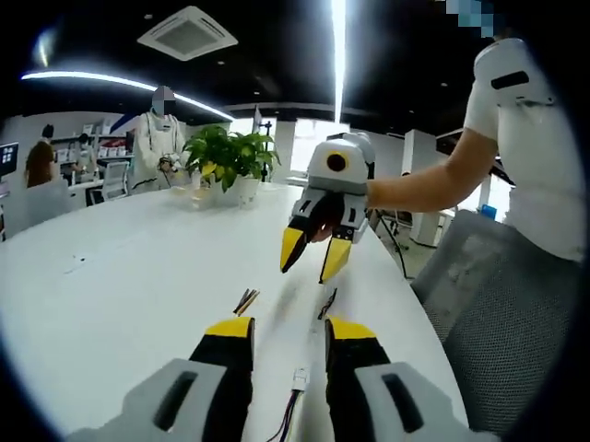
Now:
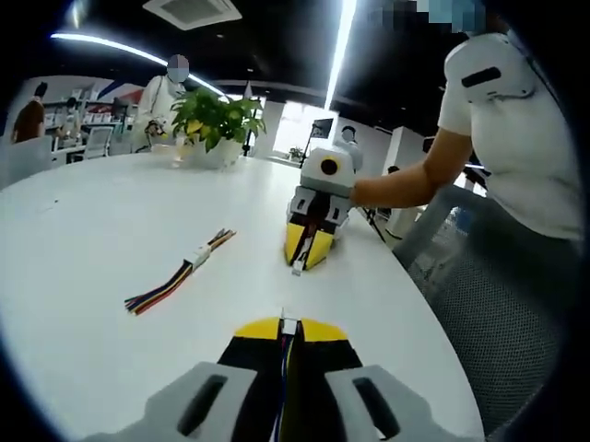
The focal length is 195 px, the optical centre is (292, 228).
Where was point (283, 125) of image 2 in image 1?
[297, 144]
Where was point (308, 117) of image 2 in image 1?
[320, 133]
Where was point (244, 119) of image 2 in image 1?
[257, 154]
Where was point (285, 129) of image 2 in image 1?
[299, 148]
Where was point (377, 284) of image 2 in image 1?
[392, 328]
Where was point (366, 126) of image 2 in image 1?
[378, 134]
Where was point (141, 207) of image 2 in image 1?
[168, 266]
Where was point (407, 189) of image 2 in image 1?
moved
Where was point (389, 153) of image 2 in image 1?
[404, 157]
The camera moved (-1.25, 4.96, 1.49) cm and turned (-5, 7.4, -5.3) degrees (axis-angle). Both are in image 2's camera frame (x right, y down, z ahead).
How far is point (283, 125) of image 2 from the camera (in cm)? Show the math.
In image 1: (297, 144)
Lens distortion: too large to triangulate
Depth ≈ 477.6 cm
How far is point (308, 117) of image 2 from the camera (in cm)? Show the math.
In image 1: (320, 133)
Lens distortion: too large to triangulate
Depth ≈ 469.7 cm
